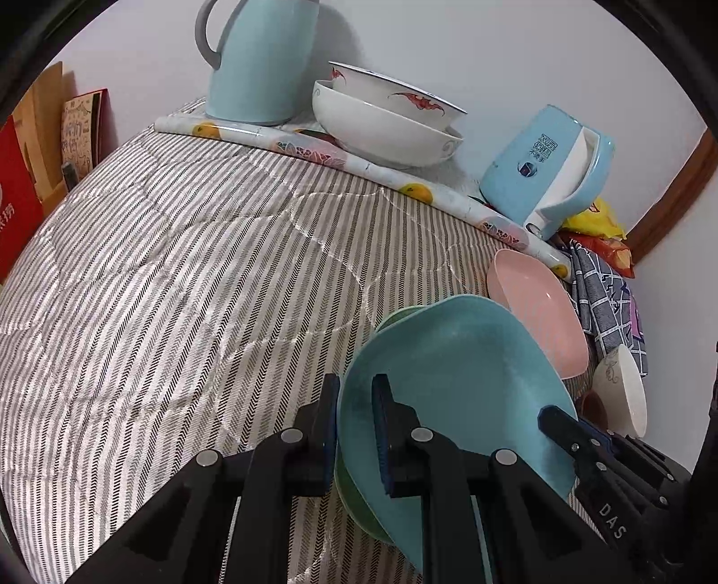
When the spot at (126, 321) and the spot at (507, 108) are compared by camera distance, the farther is the spot at (507, 108).
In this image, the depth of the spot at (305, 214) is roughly 217 mm.
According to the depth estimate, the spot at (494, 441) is 133 mm from the camera.
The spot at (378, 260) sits 216 mm from the camera.
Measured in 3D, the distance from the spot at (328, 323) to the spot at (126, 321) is 132 mm.
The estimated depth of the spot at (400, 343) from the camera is 143 mm.
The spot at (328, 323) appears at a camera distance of 174 mm.
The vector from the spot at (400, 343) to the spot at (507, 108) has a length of 450 mm.
